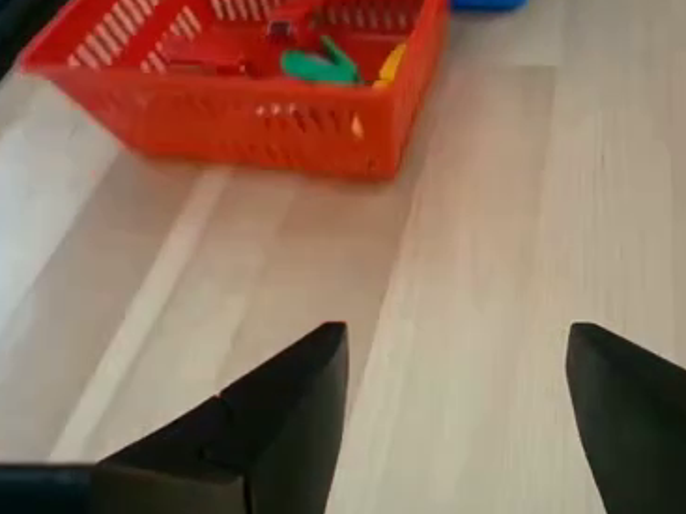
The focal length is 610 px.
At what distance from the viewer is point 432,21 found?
224 mm

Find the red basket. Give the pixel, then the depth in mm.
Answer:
(245,42), 306 mm

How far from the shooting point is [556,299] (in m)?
0.19

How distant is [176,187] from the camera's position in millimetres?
261

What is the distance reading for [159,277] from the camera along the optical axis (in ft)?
0.77

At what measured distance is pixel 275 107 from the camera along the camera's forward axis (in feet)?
0.70

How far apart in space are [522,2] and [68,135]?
0.23 metres

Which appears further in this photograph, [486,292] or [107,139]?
[107,139]

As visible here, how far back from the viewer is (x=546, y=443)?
170mm

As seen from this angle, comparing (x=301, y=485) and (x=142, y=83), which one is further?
(x=142, y=83)

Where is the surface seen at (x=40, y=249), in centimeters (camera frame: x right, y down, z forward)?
(-12.2, -0.3, 25.7)

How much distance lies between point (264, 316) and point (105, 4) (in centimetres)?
15.6

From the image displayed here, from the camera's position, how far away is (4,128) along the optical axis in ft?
1.02

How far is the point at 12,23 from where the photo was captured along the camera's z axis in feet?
1.12

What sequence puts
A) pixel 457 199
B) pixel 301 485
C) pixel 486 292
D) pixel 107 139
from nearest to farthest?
pixel 301 485, pixel 486 292, pixel 457 199, pixel 107 139

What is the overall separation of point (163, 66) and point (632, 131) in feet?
0.69

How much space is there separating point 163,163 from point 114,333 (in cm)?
8.3

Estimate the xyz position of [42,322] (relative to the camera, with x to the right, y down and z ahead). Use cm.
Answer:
(-11.1, 2.4, 23.5)
